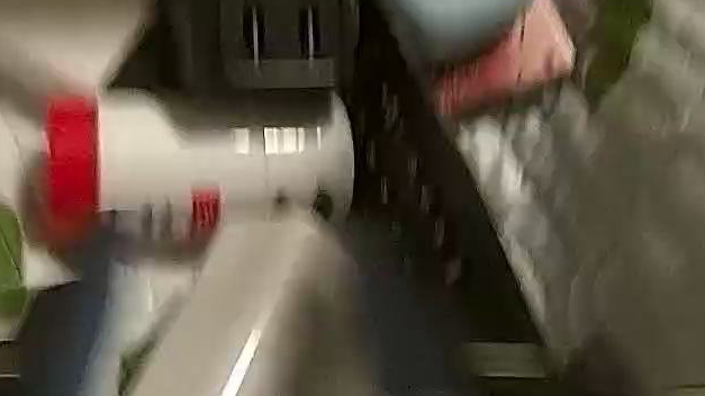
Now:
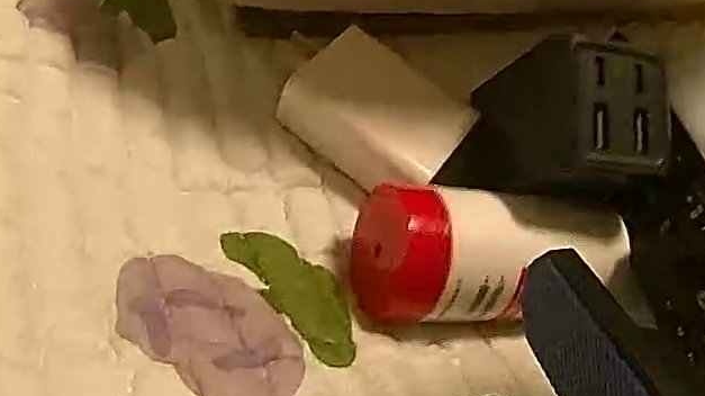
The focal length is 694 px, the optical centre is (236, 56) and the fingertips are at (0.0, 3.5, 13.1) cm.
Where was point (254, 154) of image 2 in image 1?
out of view
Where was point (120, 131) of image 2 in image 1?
out of view
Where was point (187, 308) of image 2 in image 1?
out of view
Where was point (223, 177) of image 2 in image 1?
out of view
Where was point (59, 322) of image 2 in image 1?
out of view
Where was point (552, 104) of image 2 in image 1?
[204, 11]
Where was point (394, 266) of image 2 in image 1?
[50, 195]
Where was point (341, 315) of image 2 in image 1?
[11, 249]
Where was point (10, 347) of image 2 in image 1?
out of view
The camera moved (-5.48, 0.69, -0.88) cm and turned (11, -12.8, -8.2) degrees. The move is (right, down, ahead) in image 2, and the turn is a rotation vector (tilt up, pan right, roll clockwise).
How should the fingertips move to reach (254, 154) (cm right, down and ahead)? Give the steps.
Match in image 1: out of view, so can't triangulate
Estimated depth ≈ 21.0 cm
Right of the camera = (x − centre x) × depth ÷ focal length = (254 − 236) × 21.0 ÷ 694 = 0.5 cm
Down from the camera = (y − centre y) × depth ÷ focal length = (154 − 56) × 21.0 ÷ 694 = 3.0 cm
Offset = (right, down, depth) − fingertips = (0.5, 3.0, 21.0) − (0.0, 3.5, 13.1) = (0.5, -0.5, 7.9) cm
Between the fingers? no
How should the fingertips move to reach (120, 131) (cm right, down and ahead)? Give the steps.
Match in image 1: out of view, so can't triangulate
Estimated depth ≈ 19.8 cm
Right of the camera = (x − centre x) × depth ÷ focal length = (120 − 236) × 19.8 ÷ 694 = -3.3 cm
Down from the camera = (y − centre y) × depth ÷ focal length = (131 − 56) × 19.8 ÷ 694 = 2.1 cm
Offset = (right, down, depth) − fingertips = (-3.3, 2.1, 19.8) − (0.0, 3.5, 13.1) = (-3.3, -1.4, 6.7) cm
Between the fingers? no
